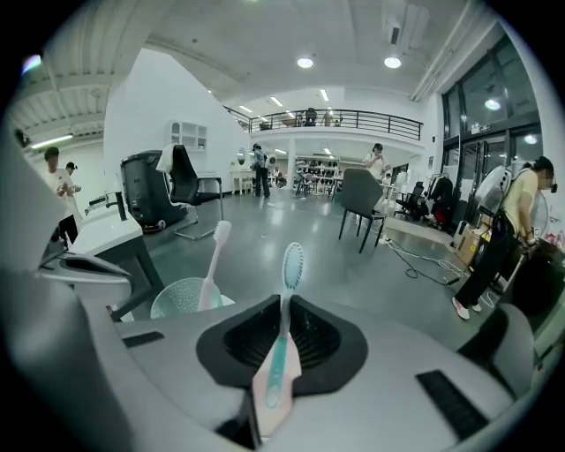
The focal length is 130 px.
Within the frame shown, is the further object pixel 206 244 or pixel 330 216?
pixel 330 216

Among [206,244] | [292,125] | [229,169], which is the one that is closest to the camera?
[206,244]

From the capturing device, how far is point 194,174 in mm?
1096

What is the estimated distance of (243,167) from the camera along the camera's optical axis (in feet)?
13.987

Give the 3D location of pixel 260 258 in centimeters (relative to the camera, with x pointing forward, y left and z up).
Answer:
(113.3, 20.9, -23.9)

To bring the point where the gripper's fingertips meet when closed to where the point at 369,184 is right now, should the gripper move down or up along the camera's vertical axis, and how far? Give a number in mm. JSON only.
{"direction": "up", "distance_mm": 453}

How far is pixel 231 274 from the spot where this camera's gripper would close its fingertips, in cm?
93.1

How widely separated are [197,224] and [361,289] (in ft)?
6.855

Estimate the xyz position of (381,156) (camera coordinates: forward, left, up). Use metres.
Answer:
(2.336, -2.136, 1.637)

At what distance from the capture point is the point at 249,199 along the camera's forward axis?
3.459m

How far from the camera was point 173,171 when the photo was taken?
1.098 m

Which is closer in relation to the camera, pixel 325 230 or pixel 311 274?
pixel 311 274

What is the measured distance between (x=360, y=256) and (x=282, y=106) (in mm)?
9064

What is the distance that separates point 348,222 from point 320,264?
1.414 metres

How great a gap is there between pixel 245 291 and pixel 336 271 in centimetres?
71.7

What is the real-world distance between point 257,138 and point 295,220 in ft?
18.763

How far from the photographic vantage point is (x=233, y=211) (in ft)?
7.795

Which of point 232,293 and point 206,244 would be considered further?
point 206,244

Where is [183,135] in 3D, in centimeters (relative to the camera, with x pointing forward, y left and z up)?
(208.6, 219.0, 205.3)

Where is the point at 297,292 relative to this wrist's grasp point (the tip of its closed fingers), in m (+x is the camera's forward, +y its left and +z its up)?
(0.710, -0.085, -0.348)

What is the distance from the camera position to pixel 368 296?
78.4 centimetres

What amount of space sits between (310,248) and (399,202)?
364.0cm

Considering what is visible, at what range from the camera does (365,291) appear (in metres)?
0.821

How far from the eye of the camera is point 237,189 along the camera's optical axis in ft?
13.797

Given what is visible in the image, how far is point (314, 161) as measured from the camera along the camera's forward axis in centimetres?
544.5

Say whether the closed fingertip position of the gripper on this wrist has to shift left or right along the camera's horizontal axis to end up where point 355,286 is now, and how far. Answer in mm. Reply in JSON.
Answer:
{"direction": "right", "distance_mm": 524}

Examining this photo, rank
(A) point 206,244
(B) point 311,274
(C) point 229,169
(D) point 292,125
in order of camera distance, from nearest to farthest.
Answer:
(B) point 311,274 < (A) point 206,244 < (C) point 229,169 < (D) point 292,125
